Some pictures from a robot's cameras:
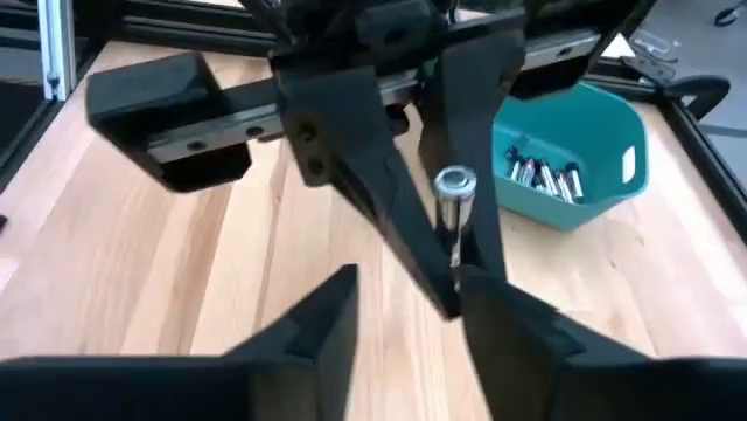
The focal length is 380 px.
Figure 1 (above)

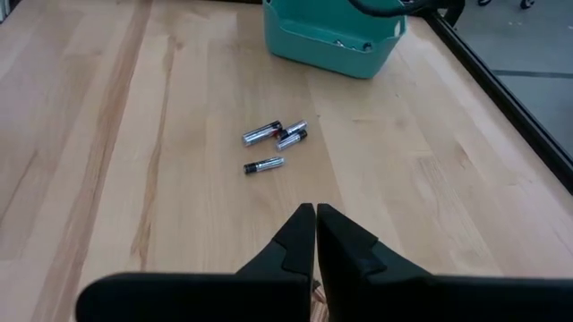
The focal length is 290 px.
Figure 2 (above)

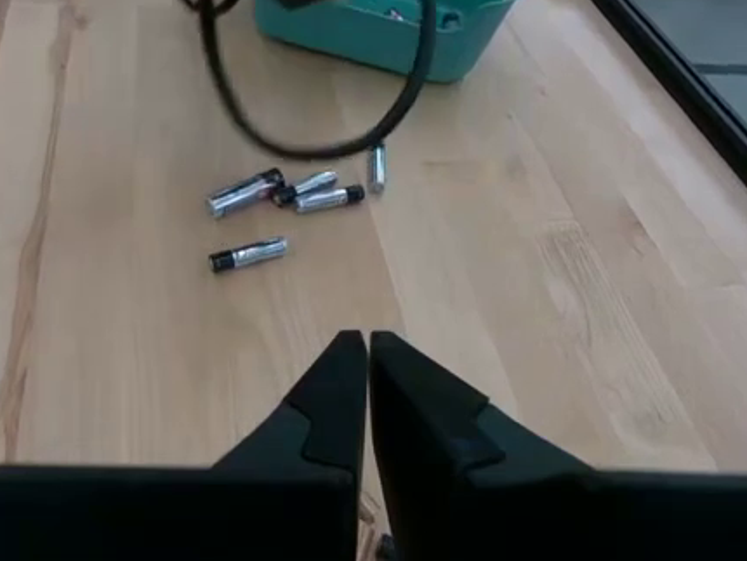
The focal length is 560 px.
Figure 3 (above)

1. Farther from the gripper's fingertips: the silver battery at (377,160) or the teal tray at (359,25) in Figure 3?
teal tray
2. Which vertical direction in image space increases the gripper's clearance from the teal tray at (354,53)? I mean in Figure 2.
down
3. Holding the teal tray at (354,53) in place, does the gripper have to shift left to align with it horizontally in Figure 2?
nope
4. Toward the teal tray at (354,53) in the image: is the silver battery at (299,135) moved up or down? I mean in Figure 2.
up
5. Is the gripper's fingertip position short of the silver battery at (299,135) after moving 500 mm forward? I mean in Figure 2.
nope
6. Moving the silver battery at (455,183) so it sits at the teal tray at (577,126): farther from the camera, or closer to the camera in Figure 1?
farther
